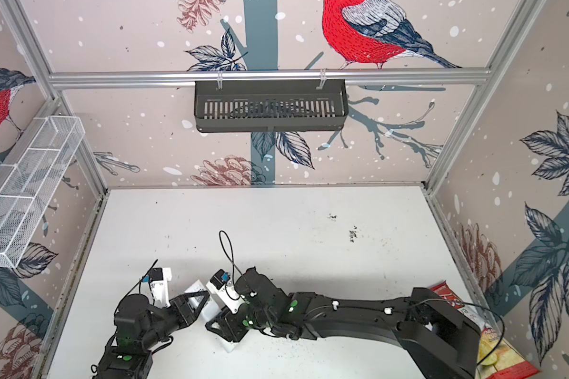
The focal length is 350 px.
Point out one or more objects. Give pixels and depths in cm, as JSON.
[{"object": "white wire mesh basket", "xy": [8, 222], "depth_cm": 74.9}, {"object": "aluminium horizontal crossbar", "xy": [49, 76], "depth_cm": 94.8}]
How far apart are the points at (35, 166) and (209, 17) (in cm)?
57.9
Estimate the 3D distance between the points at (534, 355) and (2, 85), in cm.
141.7
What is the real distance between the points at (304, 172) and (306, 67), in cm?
38.1
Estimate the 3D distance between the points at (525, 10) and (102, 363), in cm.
120.3
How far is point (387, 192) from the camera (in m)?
1.246
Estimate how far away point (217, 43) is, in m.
0.931
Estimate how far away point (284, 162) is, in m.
1.220
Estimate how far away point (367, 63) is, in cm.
95.7
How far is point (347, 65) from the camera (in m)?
0.971
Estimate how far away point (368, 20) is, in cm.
87.9
